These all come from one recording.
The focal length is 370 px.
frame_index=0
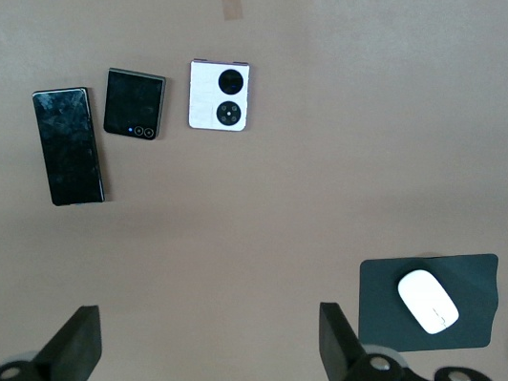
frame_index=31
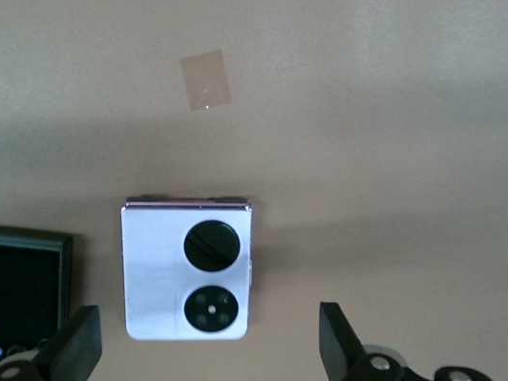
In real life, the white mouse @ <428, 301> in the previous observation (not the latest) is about 0.10 metres long.
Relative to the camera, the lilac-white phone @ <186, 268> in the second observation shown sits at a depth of 0.21 metres.
